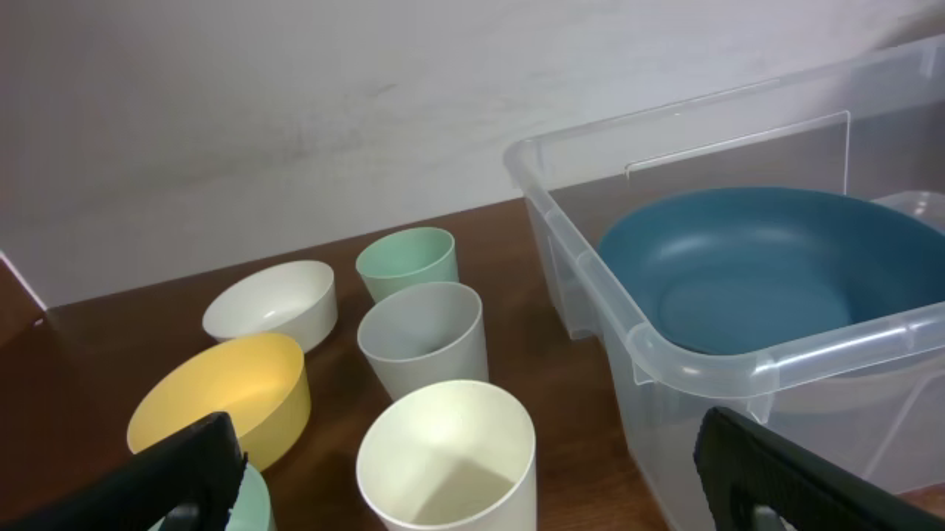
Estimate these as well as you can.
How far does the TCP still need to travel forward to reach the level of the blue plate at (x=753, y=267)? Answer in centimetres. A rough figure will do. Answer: 25 cm
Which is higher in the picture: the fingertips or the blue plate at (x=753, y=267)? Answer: the blue plate at (x=753, y=267)
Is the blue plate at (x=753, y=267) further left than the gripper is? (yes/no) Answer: no
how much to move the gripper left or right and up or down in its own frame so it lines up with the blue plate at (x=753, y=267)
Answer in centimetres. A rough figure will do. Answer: 21 cm to the right, then 9 cm down
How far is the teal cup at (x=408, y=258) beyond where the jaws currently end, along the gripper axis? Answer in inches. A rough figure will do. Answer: 11 in
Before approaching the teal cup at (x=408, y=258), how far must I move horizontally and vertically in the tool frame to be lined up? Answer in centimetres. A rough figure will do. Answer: 5 cm to the left, then 10 cm down
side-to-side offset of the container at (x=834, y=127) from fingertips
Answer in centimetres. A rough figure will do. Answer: 30 cm to the right
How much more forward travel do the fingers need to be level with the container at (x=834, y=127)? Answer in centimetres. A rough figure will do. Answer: 33 cm
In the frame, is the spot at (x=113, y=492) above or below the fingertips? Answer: below
